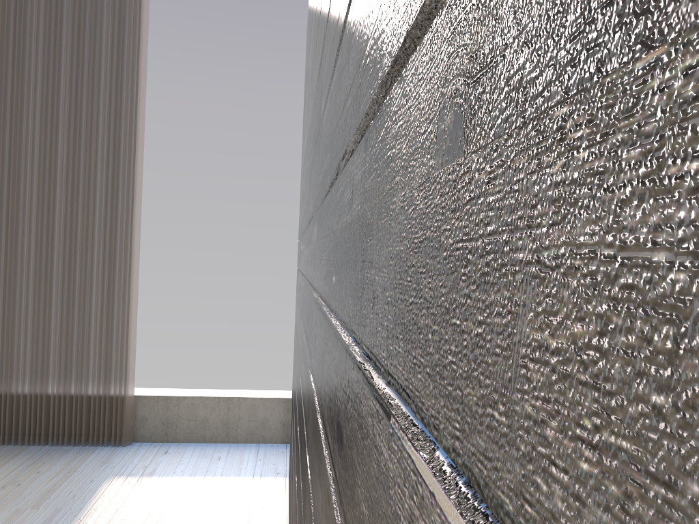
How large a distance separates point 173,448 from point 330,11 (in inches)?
117

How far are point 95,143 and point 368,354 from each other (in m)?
3.28

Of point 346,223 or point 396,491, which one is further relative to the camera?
point 346,223

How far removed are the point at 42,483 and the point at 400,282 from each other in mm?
3022

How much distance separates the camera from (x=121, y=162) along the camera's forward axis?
3269 mm

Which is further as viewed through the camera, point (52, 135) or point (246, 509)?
point (52, 135)

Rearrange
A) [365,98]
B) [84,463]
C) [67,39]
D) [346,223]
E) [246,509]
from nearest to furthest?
[365,98]
[346,223]
[246,509]
[84,463]
[67,39]

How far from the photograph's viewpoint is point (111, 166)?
127 inches

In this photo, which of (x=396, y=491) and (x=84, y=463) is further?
(x=84, y=463)

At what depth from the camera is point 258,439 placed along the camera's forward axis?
3406 mm

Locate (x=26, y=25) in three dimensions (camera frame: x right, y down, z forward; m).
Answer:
(-1.71, -1.25, 3.20)

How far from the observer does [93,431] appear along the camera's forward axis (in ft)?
10.7

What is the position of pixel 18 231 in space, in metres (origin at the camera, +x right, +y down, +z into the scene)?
(-1.75, -0.16, 3.21)

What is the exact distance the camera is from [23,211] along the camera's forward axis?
320cm

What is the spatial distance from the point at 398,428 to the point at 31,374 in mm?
3499

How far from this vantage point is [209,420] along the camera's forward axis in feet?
11.1

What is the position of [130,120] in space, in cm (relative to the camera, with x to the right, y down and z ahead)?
(-118, -76, 325)

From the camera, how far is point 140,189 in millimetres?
3294

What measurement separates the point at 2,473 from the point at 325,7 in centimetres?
281

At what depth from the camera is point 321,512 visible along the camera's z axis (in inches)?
22.2

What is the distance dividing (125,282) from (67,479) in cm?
102

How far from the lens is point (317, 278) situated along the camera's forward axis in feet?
2.70

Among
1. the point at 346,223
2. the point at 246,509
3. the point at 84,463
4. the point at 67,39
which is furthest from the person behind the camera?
the point at 67,39
